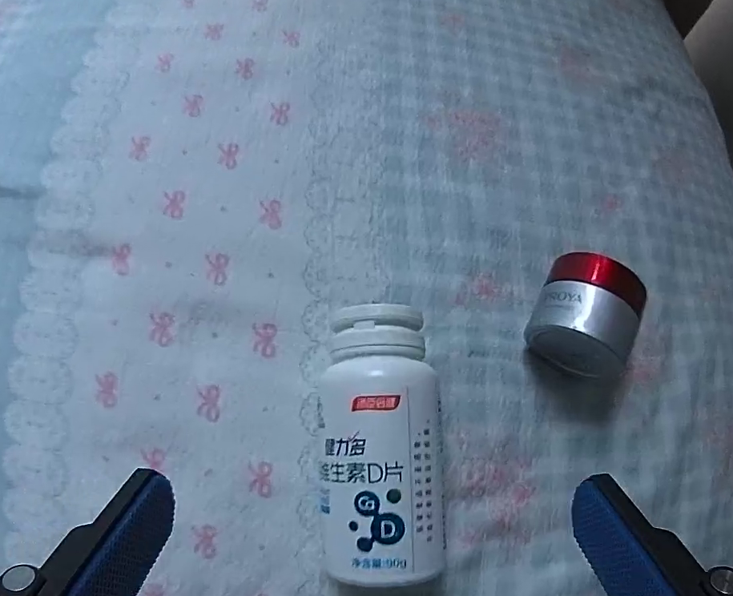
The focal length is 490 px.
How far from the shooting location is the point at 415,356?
0.592 ft

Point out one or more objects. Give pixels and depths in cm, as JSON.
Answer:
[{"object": "white pill bottle", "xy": [384, 449], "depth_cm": 15.9}, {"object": "red lid", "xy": [599, 274], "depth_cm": 19.9}]

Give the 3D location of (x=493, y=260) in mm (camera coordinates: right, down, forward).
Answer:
(62, -19, 236)

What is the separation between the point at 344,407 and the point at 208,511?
0.250 ft

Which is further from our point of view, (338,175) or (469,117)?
(469,117)

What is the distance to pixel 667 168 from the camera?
28.8 centimetres

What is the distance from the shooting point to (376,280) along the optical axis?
0.729ft

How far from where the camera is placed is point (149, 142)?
222 millimetres

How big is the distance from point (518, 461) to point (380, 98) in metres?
0.198

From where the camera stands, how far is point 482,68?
0.277 metres

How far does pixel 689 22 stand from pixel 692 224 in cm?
46.3

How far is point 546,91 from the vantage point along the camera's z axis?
282mm

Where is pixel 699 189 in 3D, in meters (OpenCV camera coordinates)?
(0.239, -0.084, 0.293)

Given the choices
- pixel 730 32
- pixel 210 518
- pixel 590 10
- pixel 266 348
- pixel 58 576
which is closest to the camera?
pixel 58 576

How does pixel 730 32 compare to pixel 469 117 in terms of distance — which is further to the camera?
pixel 730 32

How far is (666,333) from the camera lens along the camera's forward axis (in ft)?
0.793

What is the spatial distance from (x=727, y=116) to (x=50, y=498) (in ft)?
2.446

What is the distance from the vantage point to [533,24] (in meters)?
0.304
